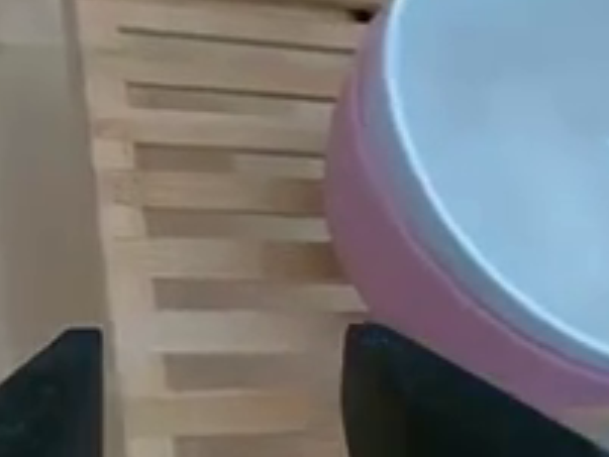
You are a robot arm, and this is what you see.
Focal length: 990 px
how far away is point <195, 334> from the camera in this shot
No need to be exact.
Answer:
0.32m.
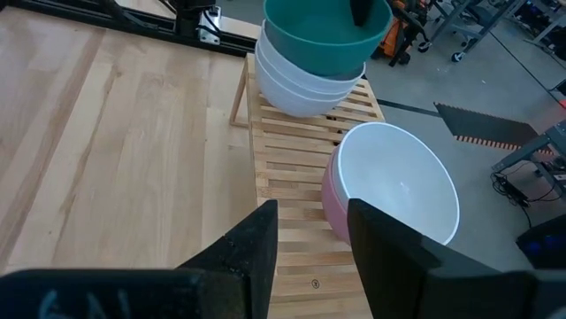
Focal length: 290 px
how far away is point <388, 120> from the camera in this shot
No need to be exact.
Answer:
2.36m.
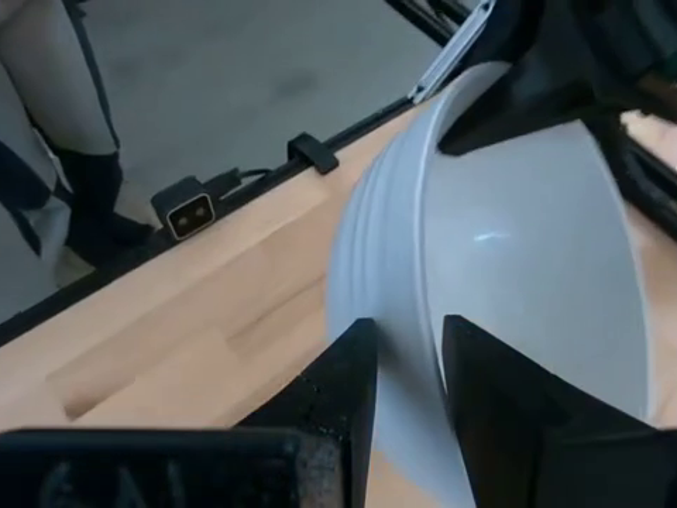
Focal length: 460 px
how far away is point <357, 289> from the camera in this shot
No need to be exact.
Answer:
0.12m.
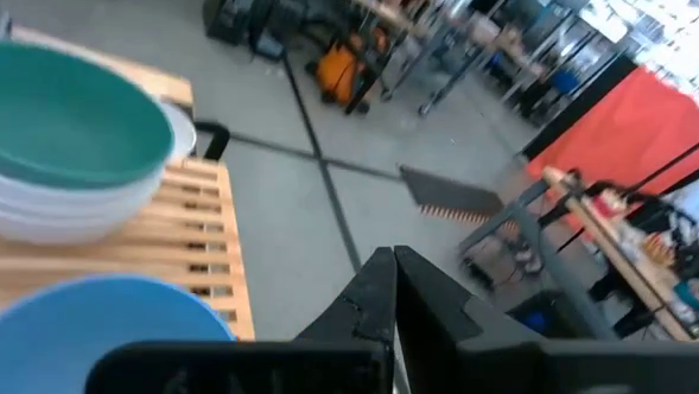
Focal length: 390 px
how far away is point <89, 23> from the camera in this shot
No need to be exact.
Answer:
2.11m.
